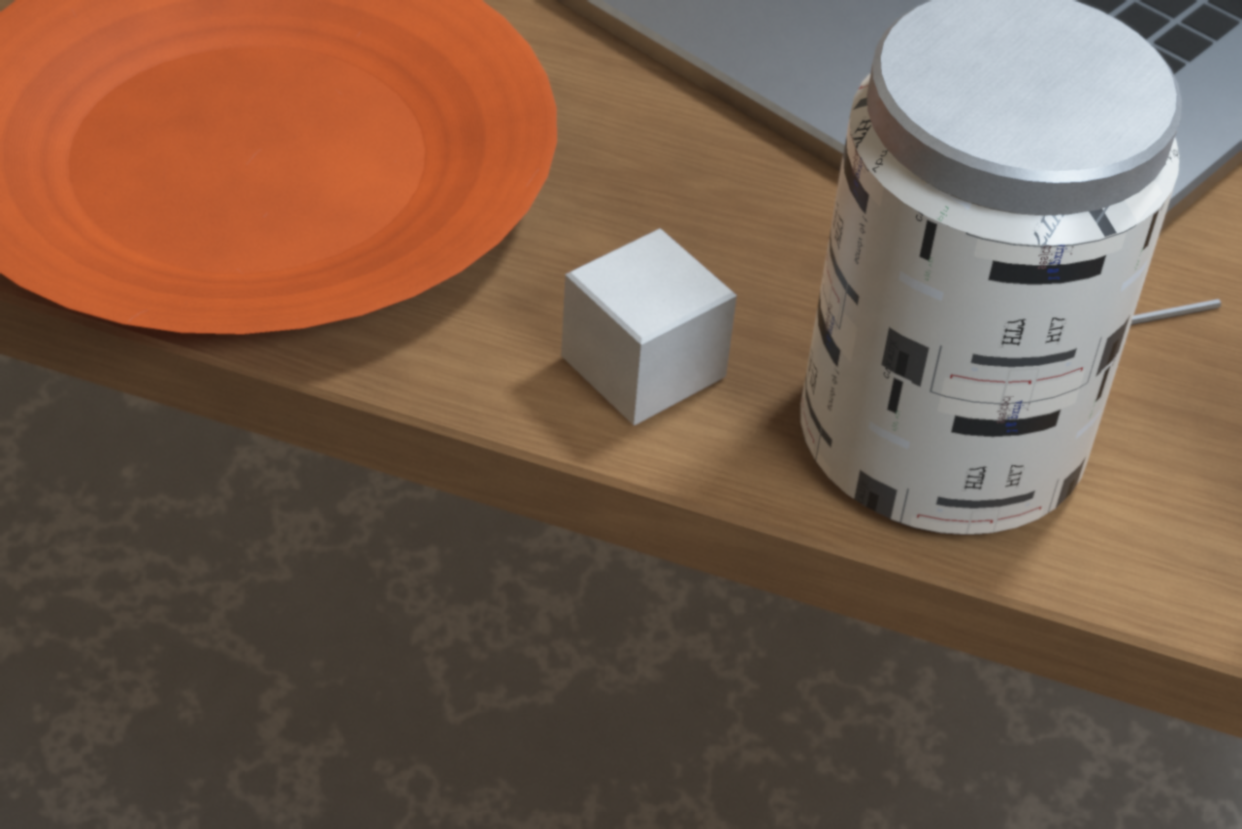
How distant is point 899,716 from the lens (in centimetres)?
170.6

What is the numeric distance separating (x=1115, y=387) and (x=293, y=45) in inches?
12.56

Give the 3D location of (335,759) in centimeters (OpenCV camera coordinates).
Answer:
(-21.7, 26.2, 164.8)

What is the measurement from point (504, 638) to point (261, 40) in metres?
0.998

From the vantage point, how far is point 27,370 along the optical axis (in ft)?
6.273

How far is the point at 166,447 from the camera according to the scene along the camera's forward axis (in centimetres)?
185.8

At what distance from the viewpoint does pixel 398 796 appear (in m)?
1.629

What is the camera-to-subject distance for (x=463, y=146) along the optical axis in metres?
0.750

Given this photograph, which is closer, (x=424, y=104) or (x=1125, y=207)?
(x=1125, y=207)

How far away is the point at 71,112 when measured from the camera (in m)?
0.755

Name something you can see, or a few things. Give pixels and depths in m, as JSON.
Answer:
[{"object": "jar", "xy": [986, 257], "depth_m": 0.566}, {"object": "plate", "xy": [261, 154], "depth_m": 0.748}]

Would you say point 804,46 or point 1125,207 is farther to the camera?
point 804,46

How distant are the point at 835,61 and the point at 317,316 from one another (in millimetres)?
231

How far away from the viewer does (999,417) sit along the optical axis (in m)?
0.608

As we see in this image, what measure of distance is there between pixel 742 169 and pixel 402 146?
0.392 ft

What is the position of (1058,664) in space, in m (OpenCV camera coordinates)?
(0.130, 0.074, 0.645)

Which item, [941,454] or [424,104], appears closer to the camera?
[941,454]

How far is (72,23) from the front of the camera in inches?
30.54
